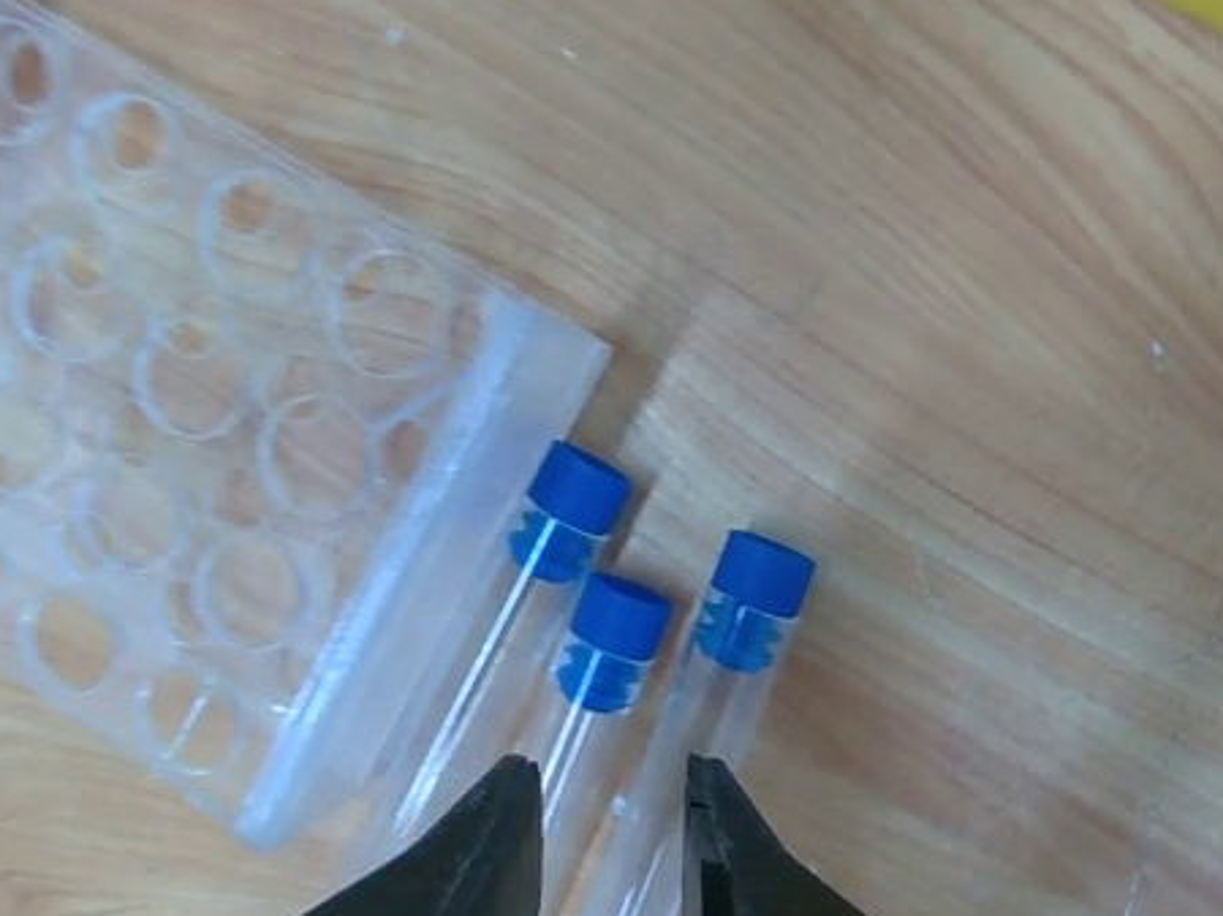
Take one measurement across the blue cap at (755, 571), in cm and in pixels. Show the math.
Real size: about 1.2 cm
Edges: (722, 558), (805, 591)
Size in pixels = sqrt((805 - 722)^2 + (591 - 558)^2) = 89 px
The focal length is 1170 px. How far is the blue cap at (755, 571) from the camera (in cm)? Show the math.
Depth = focal length * real size / size in pixels = 1170 * 1.2 / 89 = 15.8 cm
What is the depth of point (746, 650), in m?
0.160
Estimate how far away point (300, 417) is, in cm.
17.1
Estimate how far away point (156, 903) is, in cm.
19.0
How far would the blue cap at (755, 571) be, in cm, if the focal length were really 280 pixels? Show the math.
Depth = focal length * real size / size in pixels = 280 * 1.2 / 89 = 3.8 cm
